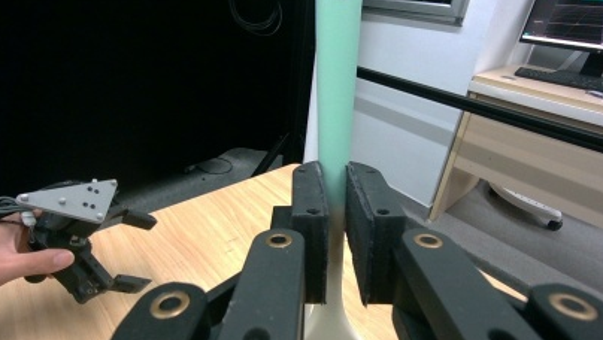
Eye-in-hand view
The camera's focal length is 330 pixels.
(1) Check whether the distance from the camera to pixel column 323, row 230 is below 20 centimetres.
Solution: Yes.
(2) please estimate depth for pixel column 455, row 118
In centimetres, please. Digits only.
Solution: 141
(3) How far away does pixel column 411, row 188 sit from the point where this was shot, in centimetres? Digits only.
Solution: 168
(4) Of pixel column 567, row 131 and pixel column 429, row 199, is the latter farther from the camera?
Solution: Yes.
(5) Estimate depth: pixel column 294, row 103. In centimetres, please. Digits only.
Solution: 166
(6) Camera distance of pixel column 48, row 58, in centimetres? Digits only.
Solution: 113
